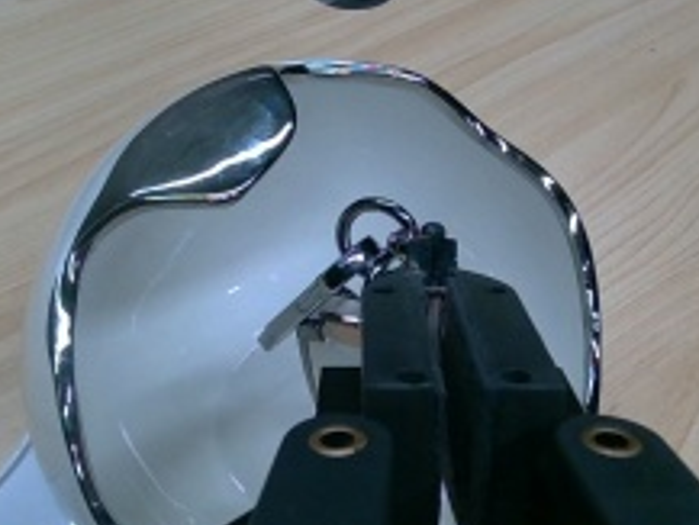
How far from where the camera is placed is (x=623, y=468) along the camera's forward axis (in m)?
0.068

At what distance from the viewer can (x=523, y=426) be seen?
0.262 feet

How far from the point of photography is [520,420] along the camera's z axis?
0.080 metres

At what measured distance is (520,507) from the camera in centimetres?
8.2

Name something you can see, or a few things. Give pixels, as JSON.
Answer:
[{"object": "silver key", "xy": [304, 317]}, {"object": "small metal key ring", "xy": [372, 220]}]
